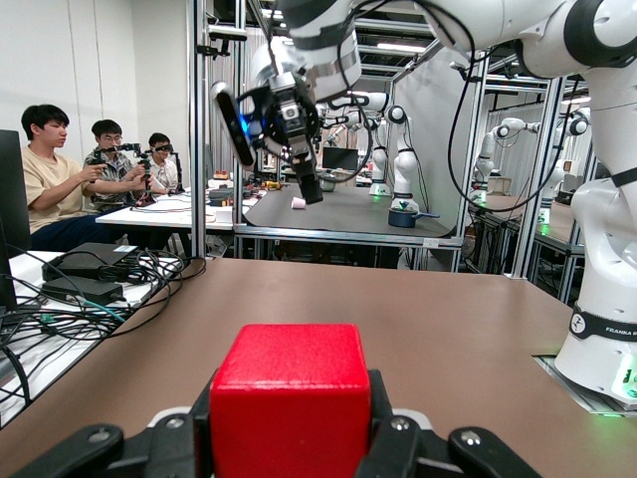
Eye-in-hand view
From where this photo was taken, how far away is pixel (378, 282)? A rough figure will do. Answer in a sentence.
=> Pixel (378, 282) lies at roughly 1.32 m from the camera.
From where this photo was taken, how far away is pixel (605, 300)? A rough figure will do. Answer in a sentence.
=> Pixel (605, 300) lies at roughly 0.71 m from the camera.
From where this photo was taken, how far away is pixel (290, 333)? A rough figure will do. Answer in a sentence.
=> Pixel (290, 333) lies at roughly 0.15 m from the camera.
From where this photo was taken, how far away is pixel (305, 68)? A rough figure will do. Answer in a sentence.
=> Pixel (305, 68) lies at roughly 0.56 m from the camera.
From where this photo was taken, how far away is pixel (349, 276)? A rough figure will do. Answer in a sentence.
=> Pixel (349, 276) lies at roughly 1.37 m from the camera.
From where this photo was taken, how far away is pixel (342, 40)? A rough figure will do. Answer in a sentence.
=> Pixel (342, 40) lies at roughly 0.54 m from the camera.
From this vantage point, how far off is pixel (561, 414)? A rough figure will do. Answer in a sentence.
=> Along the camera's viewing axis, pixel (561, 414) is 0.67 m out.
From pixel (378, 282), how far is pixel (605, 300)? A rough figure will do. Answer in a sentence.
=> The distance separating pixel (378, 282) and pixel (605, 300) is roughly 0.70 m.
